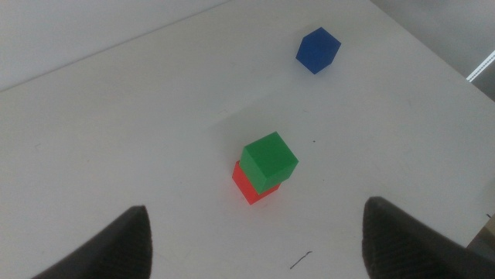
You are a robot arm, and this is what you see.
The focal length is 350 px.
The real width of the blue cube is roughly 0.069 meters.
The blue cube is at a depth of 0.620 meters.
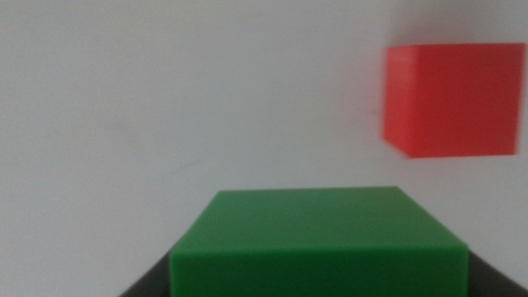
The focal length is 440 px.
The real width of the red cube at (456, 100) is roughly 0.062 meters.
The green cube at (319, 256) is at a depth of 0.093 meters.
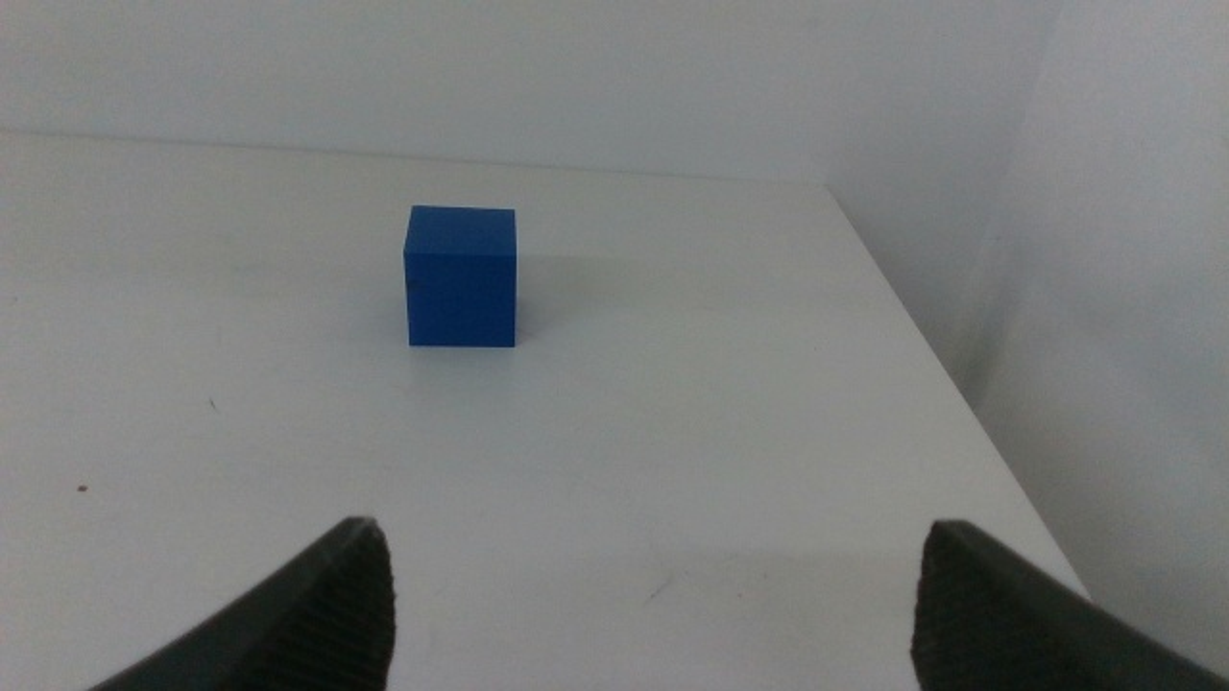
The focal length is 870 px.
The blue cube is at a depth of 0.409 meters.
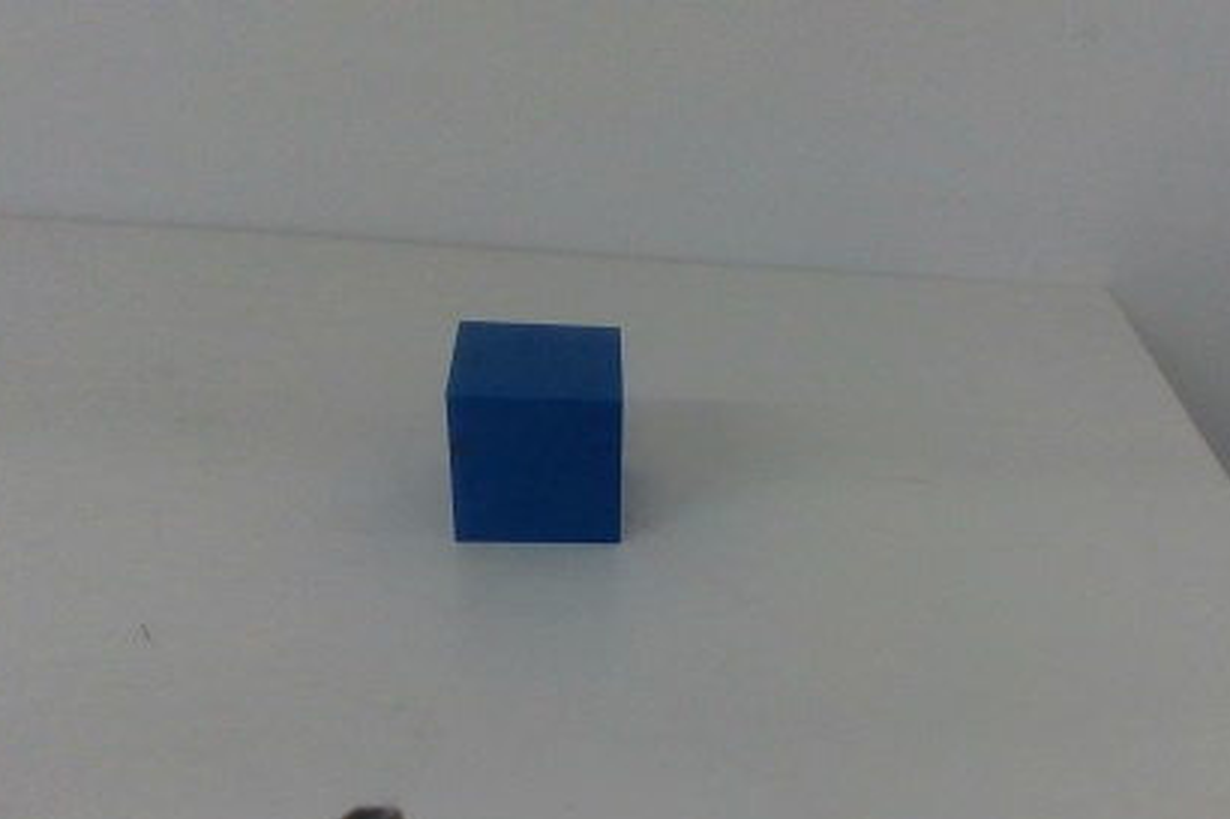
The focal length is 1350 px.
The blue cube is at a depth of 0.408 meters.
